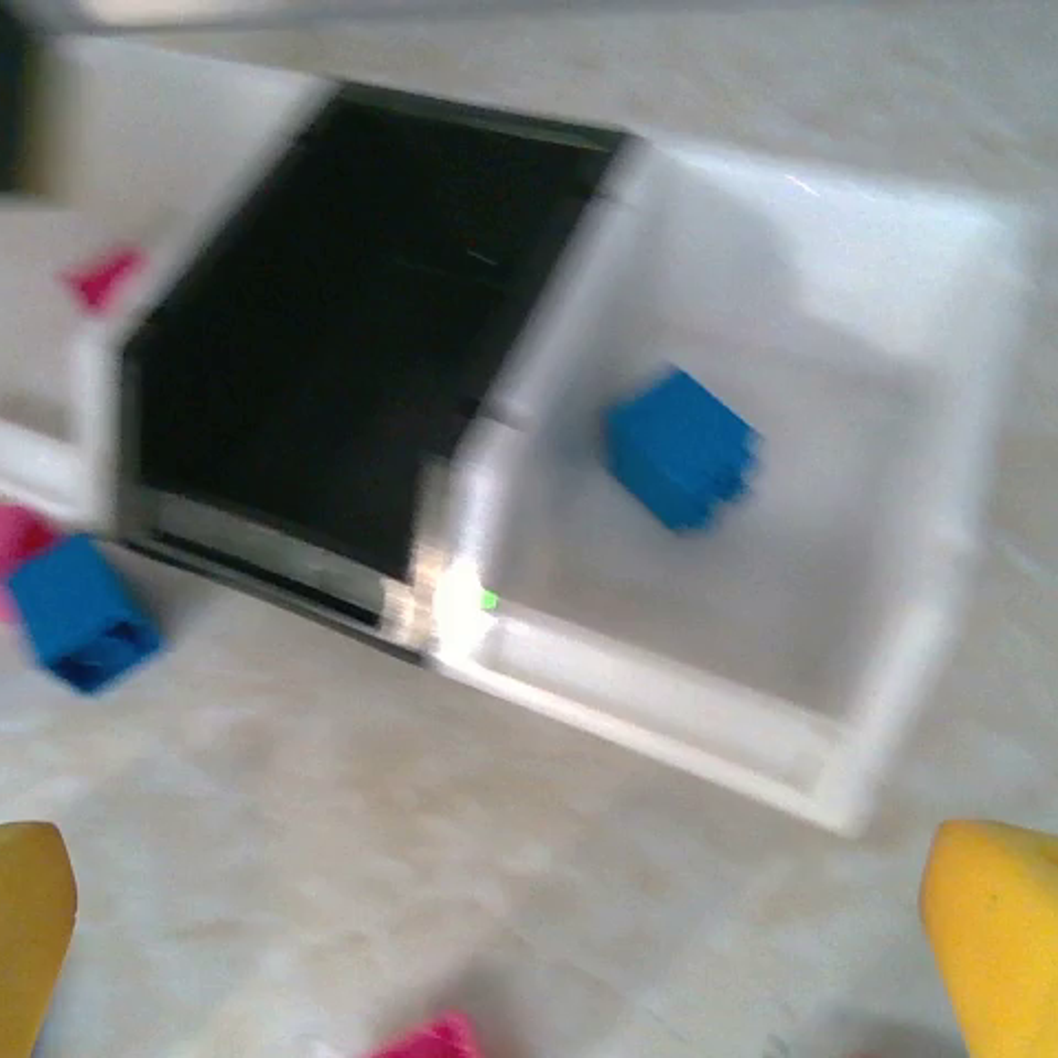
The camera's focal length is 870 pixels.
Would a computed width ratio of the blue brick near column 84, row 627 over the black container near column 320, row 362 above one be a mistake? Yes
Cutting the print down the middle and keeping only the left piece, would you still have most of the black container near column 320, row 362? Yes
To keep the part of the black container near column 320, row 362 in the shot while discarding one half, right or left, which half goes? Right
